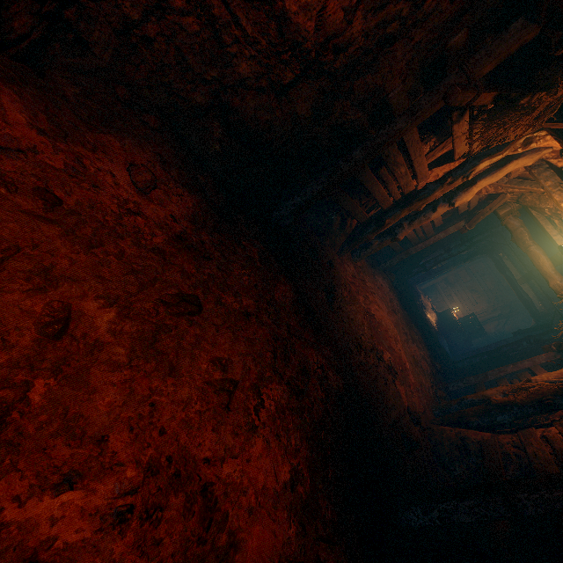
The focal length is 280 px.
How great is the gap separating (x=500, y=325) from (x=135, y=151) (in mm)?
21729

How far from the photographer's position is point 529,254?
7.84 m

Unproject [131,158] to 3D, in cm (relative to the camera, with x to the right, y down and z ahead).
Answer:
(-133, -109, 249)

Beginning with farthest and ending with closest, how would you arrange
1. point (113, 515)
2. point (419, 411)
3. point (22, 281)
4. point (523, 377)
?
point (523, 377)
point (419, 411)
point (22, 281)
point (113, 515)

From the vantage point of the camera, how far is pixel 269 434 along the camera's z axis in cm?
203

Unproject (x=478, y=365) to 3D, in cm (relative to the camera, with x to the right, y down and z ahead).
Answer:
(762, 324, 1086)

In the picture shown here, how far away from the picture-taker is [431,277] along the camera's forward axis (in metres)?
15.9

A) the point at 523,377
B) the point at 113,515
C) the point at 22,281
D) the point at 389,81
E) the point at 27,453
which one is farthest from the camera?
the point at 523,377

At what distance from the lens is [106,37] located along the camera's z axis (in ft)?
7.74

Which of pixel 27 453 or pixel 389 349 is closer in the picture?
pixel 27 453

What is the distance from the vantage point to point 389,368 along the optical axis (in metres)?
5.17

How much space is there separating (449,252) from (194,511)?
12977mm

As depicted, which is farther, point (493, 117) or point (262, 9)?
point (493, 117)

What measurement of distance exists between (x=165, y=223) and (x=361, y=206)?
14.2ft

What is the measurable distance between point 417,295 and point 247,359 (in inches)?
553

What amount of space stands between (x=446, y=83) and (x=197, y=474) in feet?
15.1

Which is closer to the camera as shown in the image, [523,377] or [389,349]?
[389,349]

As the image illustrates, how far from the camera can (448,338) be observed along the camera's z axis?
15742 millimetres

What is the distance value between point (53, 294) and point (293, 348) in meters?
1.93

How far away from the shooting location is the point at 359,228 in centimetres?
647

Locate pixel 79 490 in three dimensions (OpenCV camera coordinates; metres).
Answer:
(-0.88, 0.91, 1.23)

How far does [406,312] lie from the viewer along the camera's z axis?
9914 mm

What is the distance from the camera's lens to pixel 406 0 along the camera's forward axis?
283 centimetres
